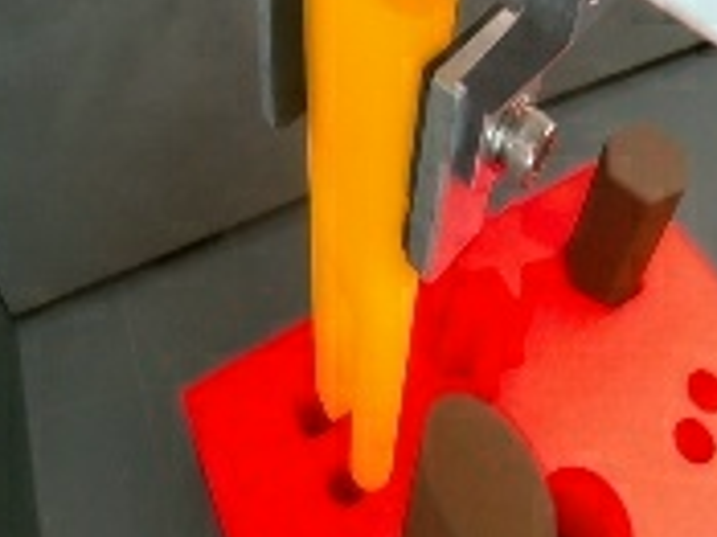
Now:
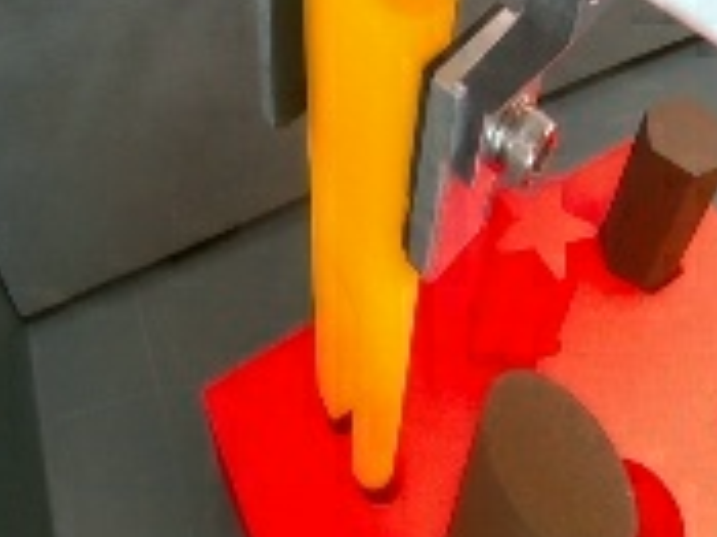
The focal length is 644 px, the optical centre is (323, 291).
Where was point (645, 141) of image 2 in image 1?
[606, 166]
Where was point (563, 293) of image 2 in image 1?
[522, 310]
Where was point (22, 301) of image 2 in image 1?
[12, 300]
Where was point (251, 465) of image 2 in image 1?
[227, 465]
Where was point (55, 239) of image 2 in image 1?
[45, 240]
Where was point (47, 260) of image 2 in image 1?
[37, 260]
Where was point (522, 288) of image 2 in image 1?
[483, 306]
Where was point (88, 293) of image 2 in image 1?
[76, 292]
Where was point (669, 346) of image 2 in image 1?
[627, 361]
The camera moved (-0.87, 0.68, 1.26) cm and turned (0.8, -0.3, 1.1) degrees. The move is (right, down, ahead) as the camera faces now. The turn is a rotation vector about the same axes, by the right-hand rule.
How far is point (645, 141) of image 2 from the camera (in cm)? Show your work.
In image 1: (606, 166)
Lens distortion: small, but non-square pixels can throw off triangulation
Depth by eye ~ 23.6 cm
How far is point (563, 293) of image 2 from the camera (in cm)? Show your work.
In image 1: (522, 310)
Lens distortion: small
Corrected for the turn = (522, 310) rotated by (-0.8, 0.3, -1.1) degrees = (526, 315)
Parallax in x = 526 - 563 = -37 px
Pixels from centre = 526 - 323 = 203 px
Depth = (focal length * move right - pixels from centre * move ahead) / parallax = (644 * (-0.87) - 203 * 1.26) / (-37) = (-560.28 - 255.78) / (-37) = -816.06 / (-37) = 22.1 cm
